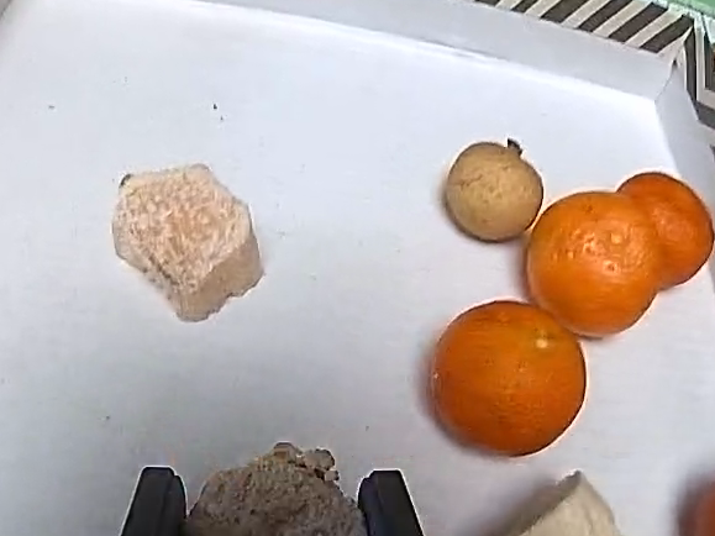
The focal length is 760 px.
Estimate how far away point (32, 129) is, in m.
0.187
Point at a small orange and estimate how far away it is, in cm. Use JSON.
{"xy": [506, 384], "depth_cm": 14.0}
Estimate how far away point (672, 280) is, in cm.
17.7
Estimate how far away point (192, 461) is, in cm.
14.8
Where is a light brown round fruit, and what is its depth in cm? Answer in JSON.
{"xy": [493, 195], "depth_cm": 17.3}
